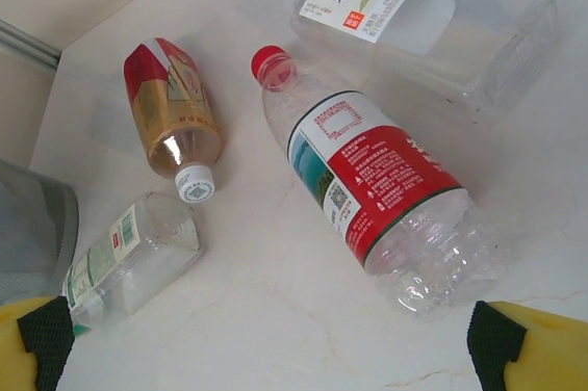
how far till the fingertips are even with the red cap at column 267, row 51
No need to be exact. Tell me briefly.
Answer: Close to 10 in.
How far laterally do the gripper fingers have to travel to be aligned with the brown bottle at column 173, row 115? No need to be exact. Tell me briefly.
Answer: Best guess: 3 in left.
With respect to the gripper, is the white-labelled bottle at column 410, row 225 located on the left or on the right? Tell me briefly.
Answer: Right!
